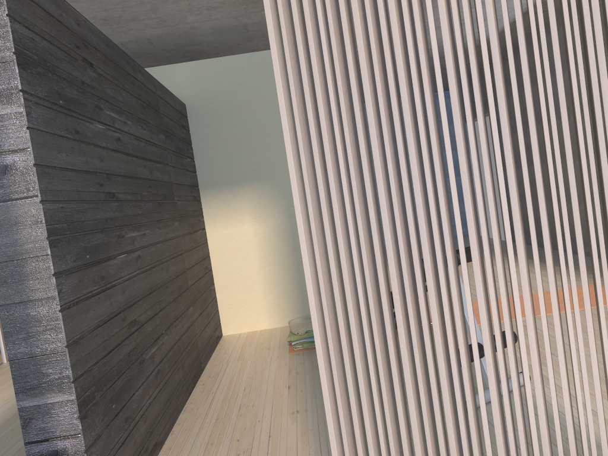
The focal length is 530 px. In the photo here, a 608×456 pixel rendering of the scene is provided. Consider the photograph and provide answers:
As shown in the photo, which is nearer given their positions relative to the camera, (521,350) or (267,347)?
(521,350)

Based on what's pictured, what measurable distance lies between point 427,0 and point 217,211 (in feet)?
12.3

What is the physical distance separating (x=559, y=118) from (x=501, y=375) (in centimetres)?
575

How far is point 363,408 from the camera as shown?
1325mm

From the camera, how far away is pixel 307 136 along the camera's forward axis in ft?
4.31

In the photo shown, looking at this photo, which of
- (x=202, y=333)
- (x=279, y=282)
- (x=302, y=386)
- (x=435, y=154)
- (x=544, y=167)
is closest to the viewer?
(x=435, y=154)

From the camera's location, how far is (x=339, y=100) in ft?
4.31

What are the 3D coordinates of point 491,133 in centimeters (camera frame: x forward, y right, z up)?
(131, 47, 23)

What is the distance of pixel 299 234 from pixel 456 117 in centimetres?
48

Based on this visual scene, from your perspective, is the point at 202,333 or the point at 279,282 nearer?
the point at 202,333

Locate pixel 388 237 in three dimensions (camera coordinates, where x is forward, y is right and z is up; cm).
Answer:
(130, 21, -2)

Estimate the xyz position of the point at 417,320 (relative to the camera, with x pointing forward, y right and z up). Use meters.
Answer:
(1.34, 0.29, -0.24)

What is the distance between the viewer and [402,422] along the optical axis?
1.32m

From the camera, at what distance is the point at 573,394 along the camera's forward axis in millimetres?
2574

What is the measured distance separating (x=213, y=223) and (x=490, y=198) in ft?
12.3

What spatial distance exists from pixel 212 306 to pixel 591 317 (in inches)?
144

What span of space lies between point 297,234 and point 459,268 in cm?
268

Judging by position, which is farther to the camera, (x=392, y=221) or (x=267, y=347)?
(x=267, y=347)

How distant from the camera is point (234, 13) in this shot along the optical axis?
444 cm

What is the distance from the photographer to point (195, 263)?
164 inches

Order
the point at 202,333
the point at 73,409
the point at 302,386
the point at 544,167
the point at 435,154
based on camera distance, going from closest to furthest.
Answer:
the point at 435,154 → the point at 73,409 → the point at 302,386 → the point at 202,333 → the point at 544,167

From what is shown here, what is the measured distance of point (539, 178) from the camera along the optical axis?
1.30 m

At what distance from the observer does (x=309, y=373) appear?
11.4 ft
